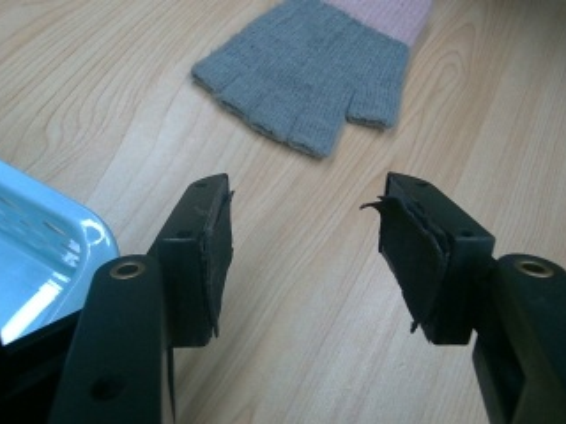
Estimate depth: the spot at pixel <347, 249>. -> approx. 193mm
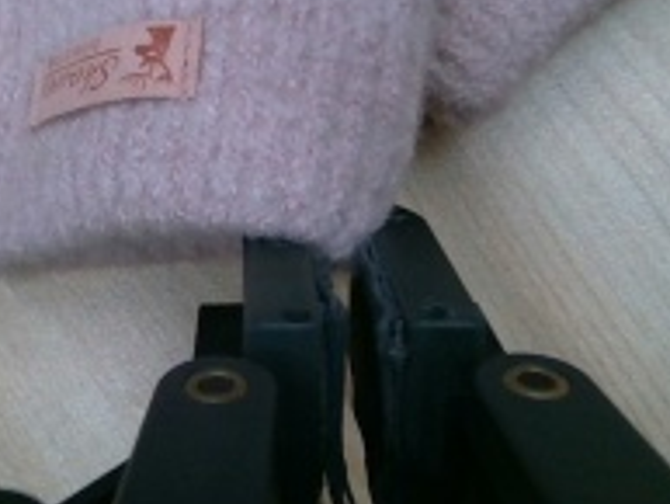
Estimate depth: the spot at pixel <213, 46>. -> approx. 97mm
